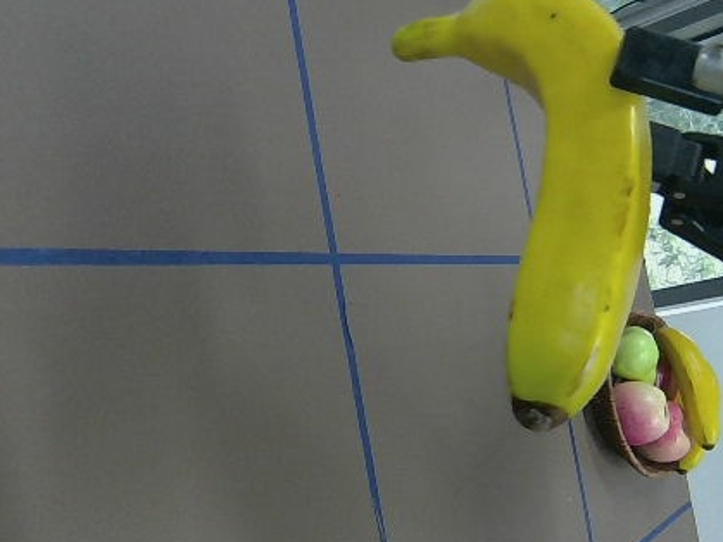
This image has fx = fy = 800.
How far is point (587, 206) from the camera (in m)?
0.308
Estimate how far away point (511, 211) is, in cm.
94.8
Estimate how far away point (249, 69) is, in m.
0.631
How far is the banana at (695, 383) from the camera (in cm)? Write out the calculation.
Real span: about 16.2 cm
Opposite edges: (676, 329), (716, 443)
Apparent span = sqrt((716 - 676)^2 + (443 - 329)^2) = 121 px
Distance = focal length * real span / apparent span = 800 * 16.2 / 121 = 107.1 cm
